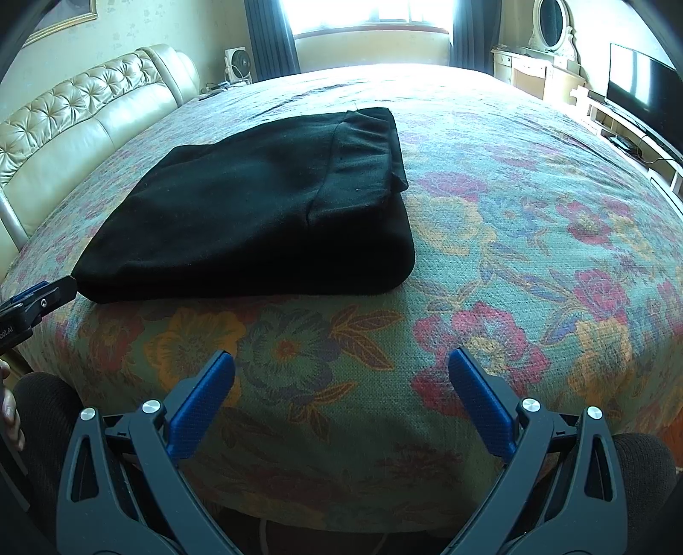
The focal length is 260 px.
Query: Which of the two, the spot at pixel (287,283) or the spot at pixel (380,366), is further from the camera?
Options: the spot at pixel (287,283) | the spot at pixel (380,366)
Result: the spot at pixel (287,283)
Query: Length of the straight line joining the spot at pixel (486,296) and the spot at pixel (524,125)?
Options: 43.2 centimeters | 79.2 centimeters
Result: 43.2 centimeters
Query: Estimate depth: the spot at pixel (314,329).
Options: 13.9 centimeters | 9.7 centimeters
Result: 13.9 centimeters
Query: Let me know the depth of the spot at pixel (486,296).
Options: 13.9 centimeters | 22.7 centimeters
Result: 13.9 centimeters
